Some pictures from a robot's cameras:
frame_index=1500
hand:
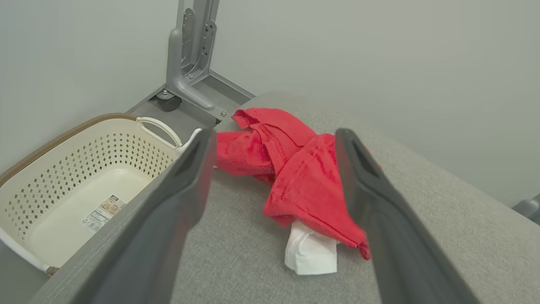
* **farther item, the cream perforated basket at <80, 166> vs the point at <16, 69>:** the cream perforated basket at <80, 166>
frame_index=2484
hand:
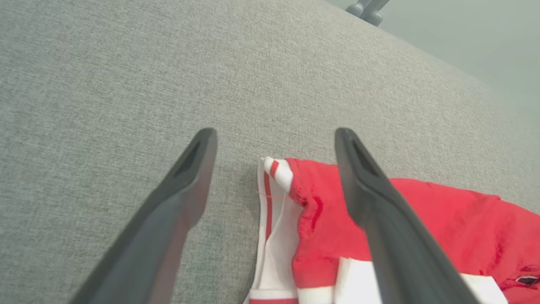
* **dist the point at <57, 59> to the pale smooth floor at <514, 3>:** 94.5 cm
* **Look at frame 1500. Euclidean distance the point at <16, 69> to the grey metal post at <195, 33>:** 53.6 cm
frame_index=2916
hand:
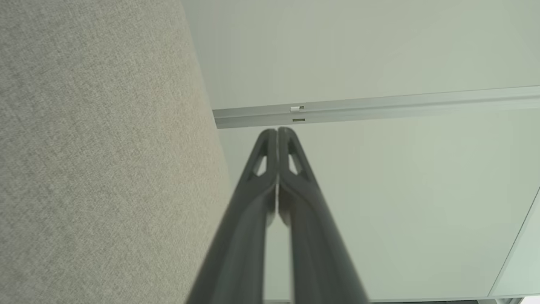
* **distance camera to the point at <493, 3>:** 54.3 cm
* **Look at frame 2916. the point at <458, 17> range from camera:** 56.3 cm
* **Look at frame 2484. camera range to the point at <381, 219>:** 7.5 cm
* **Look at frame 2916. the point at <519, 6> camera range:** 54.3 cm
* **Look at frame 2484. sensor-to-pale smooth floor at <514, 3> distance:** 67.8 cm
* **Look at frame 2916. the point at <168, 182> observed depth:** 27.8 cm
